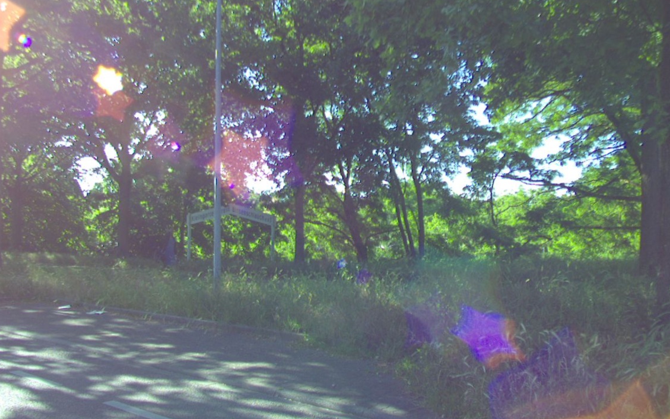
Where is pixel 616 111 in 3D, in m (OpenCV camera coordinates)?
(10.10, -3.40, 22.31)

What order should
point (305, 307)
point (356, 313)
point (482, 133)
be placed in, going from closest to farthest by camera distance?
1. point (356, 313)
2. point (305, 307)
3. point (482, 133)

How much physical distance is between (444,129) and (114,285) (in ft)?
56.8

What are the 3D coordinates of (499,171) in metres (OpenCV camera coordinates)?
(6.69, -1.48, 24.83)

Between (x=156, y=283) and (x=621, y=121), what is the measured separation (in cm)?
1710

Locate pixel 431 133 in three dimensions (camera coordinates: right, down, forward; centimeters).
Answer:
(395, -302, 2485)

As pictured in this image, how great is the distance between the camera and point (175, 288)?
11485mm

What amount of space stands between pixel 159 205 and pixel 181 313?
17.4 metres

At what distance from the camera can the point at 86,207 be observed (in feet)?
114

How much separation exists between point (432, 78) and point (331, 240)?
2497 centimetres

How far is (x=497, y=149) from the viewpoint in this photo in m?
26.8

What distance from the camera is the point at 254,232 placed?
27.1 metres

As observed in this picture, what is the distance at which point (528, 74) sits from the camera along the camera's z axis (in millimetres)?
8610

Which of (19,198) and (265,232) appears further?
(19,198)

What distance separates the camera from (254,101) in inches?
718

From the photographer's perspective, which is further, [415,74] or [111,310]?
[111,310]

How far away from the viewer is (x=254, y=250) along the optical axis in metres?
27.7

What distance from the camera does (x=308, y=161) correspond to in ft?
47.5

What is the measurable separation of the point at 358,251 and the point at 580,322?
66.3ft

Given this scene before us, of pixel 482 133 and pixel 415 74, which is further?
pixel 482 133

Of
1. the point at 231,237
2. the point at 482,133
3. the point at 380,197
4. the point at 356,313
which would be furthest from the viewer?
the point at 231,237

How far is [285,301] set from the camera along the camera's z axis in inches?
346

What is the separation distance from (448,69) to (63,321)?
26.9 feet
